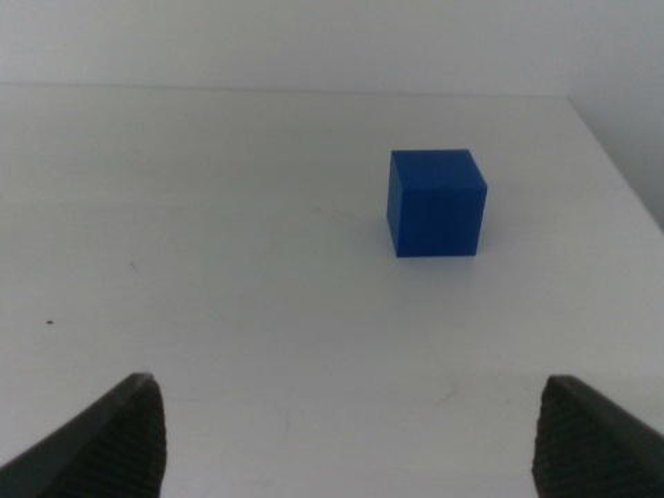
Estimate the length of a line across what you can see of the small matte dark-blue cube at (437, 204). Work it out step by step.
Actual size ≈ 6.9 cm
Opposite edges: (437, 150), (437, 256)
Apparent size = 256 - 150 = 106 px
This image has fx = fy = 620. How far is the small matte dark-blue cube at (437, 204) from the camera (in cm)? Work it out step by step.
Distance = focal length · actual size / apparent size = 620 · 6.9 / 106 = 40.4 cm
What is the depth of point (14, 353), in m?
0.327
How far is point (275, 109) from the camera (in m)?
0.591
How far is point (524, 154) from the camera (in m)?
0.516
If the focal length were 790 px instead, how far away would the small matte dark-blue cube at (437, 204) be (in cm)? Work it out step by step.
Distance = focal length · actual size / apparent size = 790 · 6.9 / 106 = 51.4 cm
